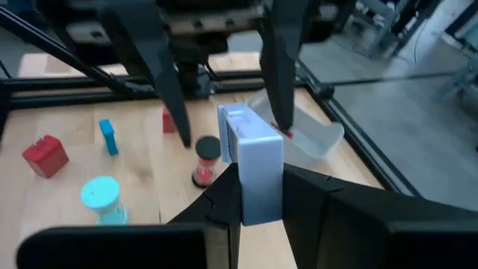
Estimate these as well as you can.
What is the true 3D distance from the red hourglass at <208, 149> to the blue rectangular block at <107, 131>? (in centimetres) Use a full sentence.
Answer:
The Euclidean distance from the red hourglass at <208, 149> to the blue rectangular block at <107, 131> measures 17.7cm.
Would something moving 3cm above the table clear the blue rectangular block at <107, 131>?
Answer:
no
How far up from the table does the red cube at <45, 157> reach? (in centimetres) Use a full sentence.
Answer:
In this pose, the height of the red cube at <45, 157> is 5.8cm.
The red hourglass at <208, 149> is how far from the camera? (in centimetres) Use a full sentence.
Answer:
From the look of it, the red hourglass at <208, 149> is 38.6cm from the camera.
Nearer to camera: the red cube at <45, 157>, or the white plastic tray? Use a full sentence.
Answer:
Depth-wise, of the red cube at <45, 157> and the white plastic tray, the nearer is the red cube.
